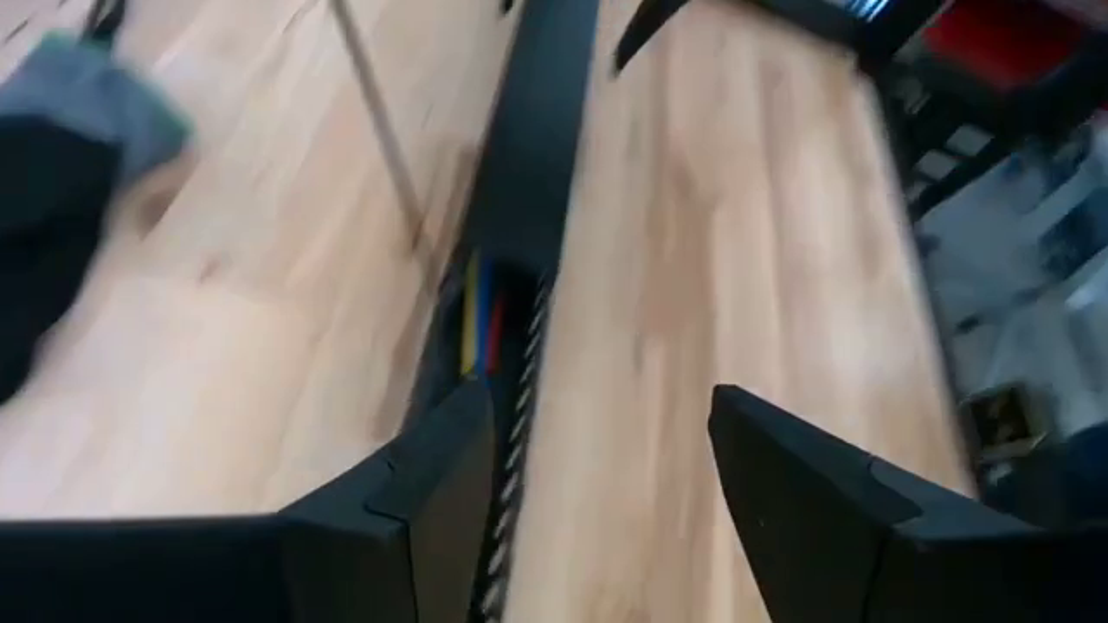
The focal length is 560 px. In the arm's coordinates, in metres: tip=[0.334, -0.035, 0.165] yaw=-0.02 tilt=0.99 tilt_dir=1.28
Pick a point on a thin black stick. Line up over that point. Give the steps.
Thin black stick: at (381, 130)
Spot straight below the gripper: (437, 565)
Gap right in the picture: about -0.066 m
Gap up in the picture: about 0.236 m
Picture right, in the arm's axes = (cos(yaw), sin(yaw)) = (cos(-0.02), sin(-0.02)) = (1.000, -0.020)
Picture up, in the arm's axes = (-sin(yaw), cos(yaw)) = (0.020, 1.000)
Move = gap right * picture right + gap up * picture up = -0.066 * (1.000, -0.020) + 0.236 * (0.020, 1.000) = (-0.061, 0.237) m
Goal = tip + move = (0.334, -0.035) + (-0.061, 0.237) = (0.273, 0.202) m
Distance to move = sqrt((-0.061)^2 + 0.237^2) = 0.245 m
Lined up already (within 0.02 m)? 0.245 >= 0.02, so no
